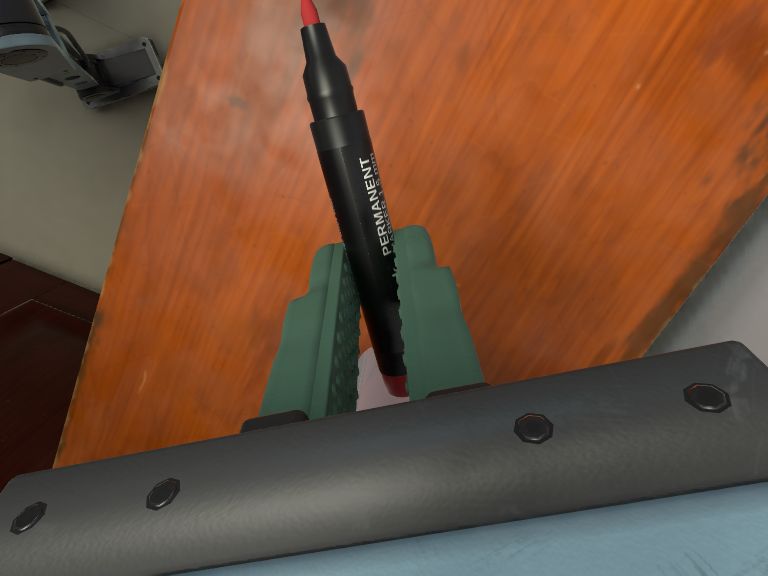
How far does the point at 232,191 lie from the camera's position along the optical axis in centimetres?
30.3

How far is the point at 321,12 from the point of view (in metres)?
0.27

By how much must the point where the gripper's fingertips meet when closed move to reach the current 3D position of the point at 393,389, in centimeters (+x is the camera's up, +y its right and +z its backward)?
(-4.3, 0.6, -0.4)

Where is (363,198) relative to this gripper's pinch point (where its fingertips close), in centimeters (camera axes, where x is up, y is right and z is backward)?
(1.7, -0.3, 2.1)

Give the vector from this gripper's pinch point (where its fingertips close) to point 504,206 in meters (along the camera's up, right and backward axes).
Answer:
(0.045, 0.082, -0.151)

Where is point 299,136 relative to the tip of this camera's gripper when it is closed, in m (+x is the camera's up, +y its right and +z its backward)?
(0.086, -0.051, -0.138)

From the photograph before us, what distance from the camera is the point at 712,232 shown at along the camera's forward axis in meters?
0.31

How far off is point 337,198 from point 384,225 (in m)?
0.02

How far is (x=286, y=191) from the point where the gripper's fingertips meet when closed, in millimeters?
171

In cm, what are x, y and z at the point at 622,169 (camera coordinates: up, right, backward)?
(7.5, 15.2, -29.4)

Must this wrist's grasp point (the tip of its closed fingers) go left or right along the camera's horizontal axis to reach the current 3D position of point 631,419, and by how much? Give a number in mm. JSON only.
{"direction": "right", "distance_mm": 32}

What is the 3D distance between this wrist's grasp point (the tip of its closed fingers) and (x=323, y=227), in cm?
16.6

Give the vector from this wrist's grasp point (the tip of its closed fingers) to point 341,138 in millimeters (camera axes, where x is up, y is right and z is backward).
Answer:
(32, -9, 27)

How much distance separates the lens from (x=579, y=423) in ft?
0.19

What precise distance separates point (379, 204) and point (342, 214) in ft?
0.04

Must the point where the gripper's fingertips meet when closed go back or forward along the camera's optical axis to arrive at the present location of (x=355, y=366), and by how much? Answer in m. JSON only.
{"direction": "back", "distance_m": 0.032}

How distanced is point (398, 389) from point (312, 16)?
113 millimetres

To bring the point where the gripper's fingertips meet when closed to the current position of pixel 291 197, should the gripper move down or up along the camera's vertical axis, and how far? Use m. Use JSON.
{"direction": "up", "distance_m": 0.051}

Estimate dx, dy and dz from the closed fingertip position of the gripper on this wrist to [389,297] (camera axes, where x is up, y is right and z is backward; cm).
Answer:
(-1.2, 0.4, 1.0)

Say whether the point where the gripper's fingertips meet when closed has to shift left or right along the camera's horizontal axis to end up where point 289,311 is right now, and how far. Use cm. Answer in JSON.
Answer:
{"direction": "left", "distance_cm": 2.2}
